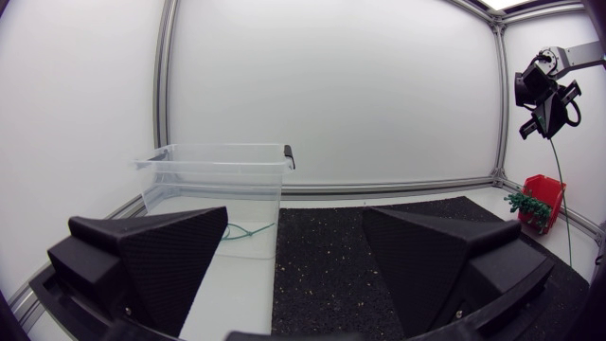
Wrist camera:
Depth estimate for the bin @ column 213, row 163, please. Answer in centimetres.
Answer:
About 28.1 centimetres.
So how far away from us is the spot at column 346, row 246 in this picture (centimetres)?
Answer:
Roughly 35.6 centimetres from the viewpoint.
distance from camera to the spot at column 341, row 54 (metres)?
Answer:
0.560 metres, roughly.
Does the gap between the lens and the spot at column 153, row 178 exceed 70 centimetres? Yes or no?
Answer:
No.
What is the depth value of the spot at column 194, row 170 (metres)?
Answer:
Roughly 0.280 metres.
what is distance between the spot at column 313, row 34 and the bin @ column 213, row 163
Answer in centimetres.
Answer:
The distance is about 47.3 centimetres.
